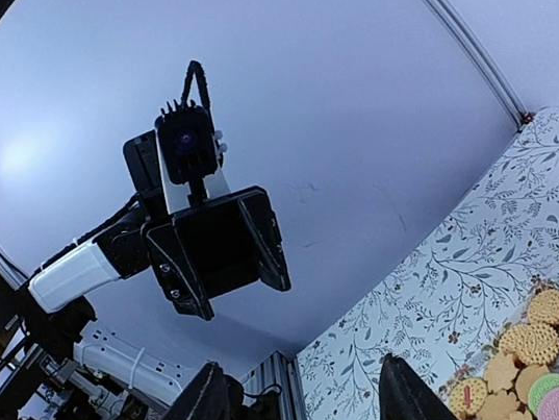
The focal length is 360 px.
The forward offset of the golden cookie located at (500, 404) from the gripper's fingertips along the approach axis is 9 cm.
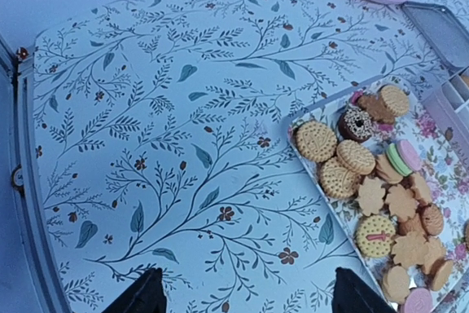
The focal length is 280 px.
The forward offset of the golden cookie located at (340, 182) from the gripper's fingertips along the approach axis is 18 cm.
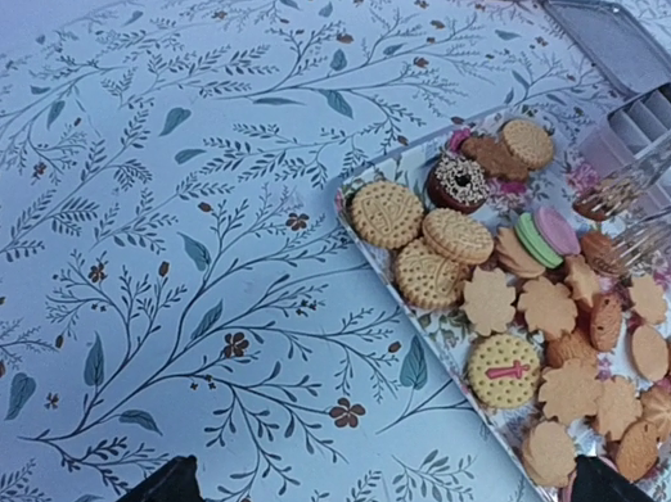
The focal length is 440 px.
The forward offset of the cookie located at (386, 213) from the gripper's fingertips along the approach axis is 21 cm.
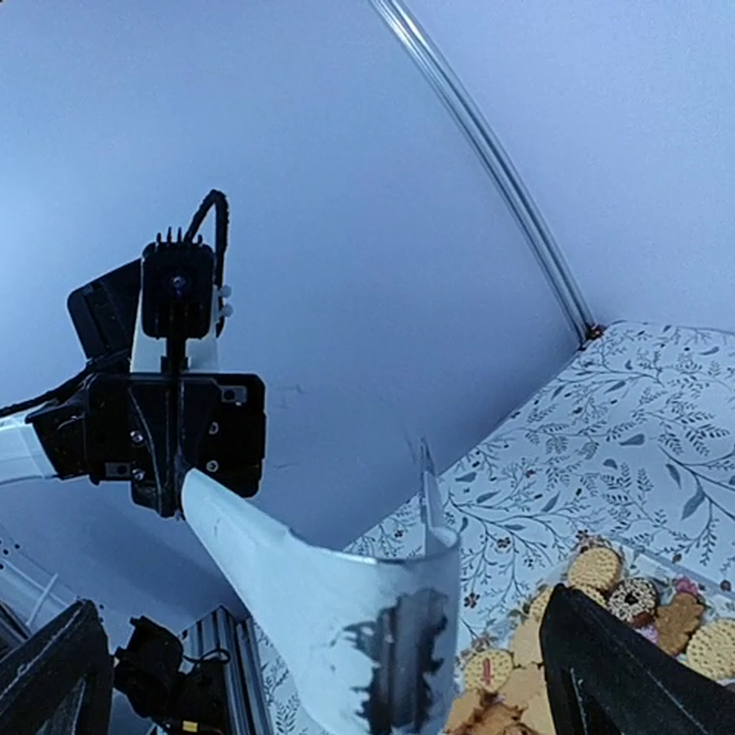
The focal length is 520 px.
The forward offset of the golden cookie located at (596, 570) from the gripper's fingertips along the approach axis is 21 cm.
